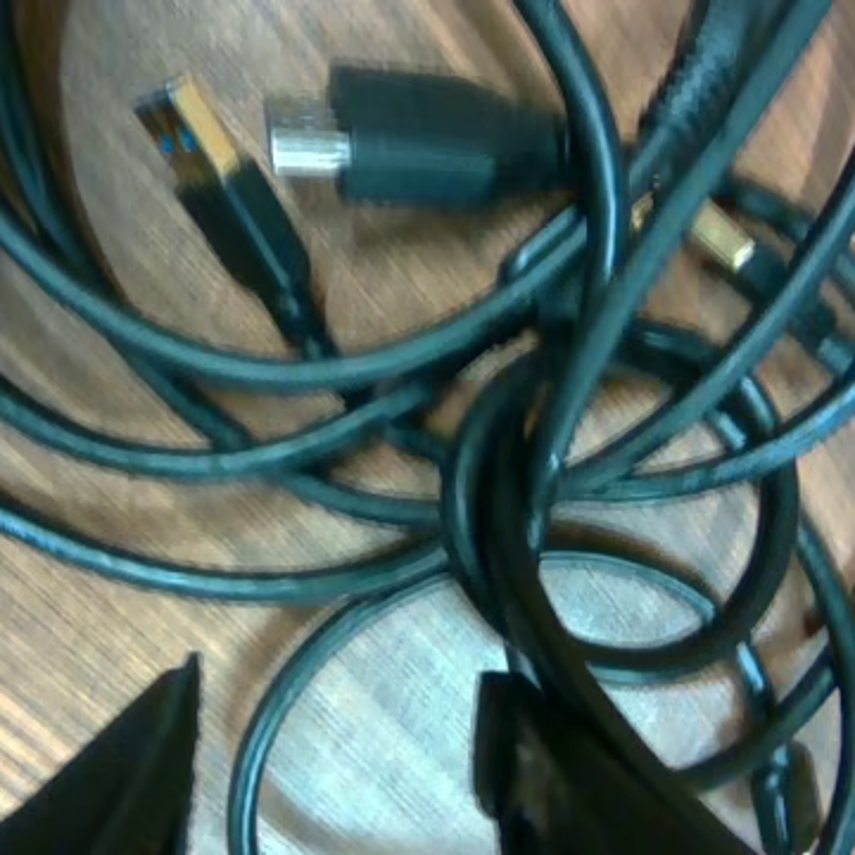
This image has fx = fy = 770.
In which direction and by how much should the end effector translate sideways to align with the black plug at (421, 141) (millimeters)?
right by 10 mm
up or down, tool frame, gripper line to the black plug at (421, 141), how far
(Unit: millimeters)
up by 63 mm
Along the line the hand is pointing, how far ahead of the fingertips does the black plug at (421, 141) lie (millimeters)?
41 mm
